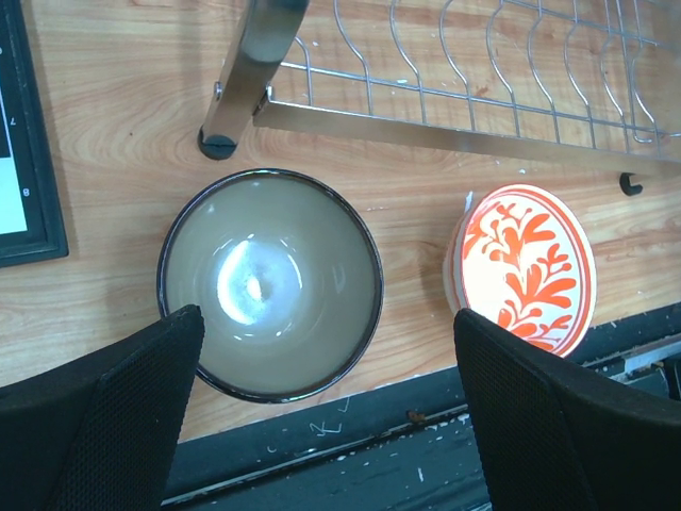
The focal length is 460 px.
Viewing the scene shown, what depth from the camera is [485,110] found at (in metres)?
0.373

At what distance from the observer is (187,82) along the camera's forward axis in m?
0.274

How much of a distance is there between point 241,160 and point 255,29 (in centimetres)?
12.1

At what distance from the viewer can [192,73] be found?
276 mm

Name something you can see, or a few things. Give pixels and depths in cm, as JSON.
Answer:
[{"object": "beige bowl", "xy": [270, 282], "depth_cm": 26.8}]

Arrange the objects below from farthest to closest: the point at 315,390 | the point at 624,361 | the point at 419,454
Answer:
1. the point at 624,361
2. the point at 419,454
3. the point at 315,390

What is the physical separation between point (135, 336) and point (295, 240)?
15.4 cm

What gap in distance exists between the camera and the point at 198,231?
0.728 ft

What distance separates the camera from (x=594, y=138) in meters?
0.423

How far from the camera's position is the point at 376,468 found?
28.9 cm

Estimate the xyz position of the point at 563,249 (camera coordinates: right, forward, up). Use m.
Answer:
(0.154, 0.322, 0.004)

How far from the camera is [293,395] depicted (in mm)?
212

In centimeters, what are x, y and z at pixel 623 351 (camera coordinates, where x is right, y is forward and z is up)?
(26.2, 43.0, -9.0)

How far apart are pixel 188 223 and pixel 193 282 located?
38mm

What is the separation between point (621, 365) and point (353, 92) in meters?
0.322

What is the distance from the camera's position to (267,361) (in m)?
0.242

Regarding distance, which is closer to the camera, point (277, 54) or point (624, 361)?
point (277, 54)

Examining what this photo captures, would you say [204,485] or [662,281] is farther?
[662,281]
